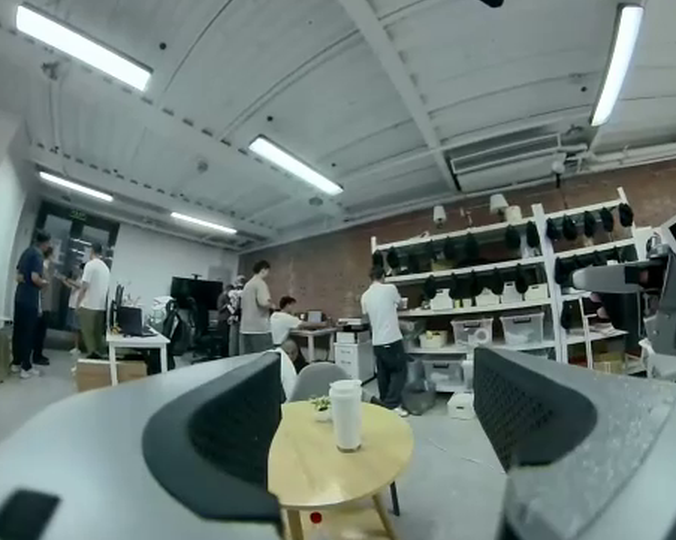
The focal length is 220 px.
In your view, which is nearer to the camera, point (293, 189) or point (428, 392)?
point (428, 392)

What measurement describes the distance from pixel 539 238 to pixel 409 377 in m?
2.104

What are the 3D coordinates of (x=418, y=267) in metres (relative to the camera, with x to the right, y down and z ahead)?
(0.950, -0.022, 2.600)

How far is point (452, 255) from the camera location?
92.32 inches

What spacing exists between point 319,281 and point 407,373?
253.5 cm

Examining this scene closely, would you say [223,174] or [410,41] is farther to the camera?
[223,174]

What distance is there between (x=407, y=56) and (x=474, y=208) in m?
2.308

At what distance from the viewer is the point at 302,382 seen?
127.8 cm

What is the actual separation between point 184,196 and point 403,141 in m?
3.880

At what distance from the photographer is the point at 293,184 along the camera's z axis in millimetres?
3248

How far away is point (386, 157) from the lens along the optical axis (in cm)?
262.9

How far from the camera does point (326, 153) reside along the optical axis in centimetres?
260.1

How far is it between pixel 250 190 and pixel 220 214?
49.66 inches

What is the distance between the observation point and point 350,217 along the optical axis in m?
4.124

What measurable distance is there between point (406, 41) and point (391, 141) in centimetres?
121.4

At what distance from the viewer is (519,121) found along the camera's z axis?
1.615 metres

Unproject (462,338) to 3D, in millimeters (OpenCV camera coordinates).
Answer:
(1285, 770, 2149)

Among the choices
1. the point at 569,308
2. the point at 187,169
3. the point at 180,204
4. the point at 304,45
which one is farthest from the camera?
the point at 180,204

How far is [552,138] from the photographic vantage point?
1548 millimetres

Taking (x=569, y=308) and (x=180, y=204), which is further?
(x=180, y=204)

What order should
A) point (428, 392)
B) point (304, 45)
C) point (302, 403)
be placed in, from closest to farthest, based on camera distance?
point (302, 403), point (304, 45), point (428, 392)

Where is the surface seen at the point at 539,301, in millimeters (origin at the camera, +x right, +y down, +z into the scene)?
(1967, 388, 1727)

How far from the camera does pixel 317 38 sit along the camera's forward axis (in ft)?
3.838
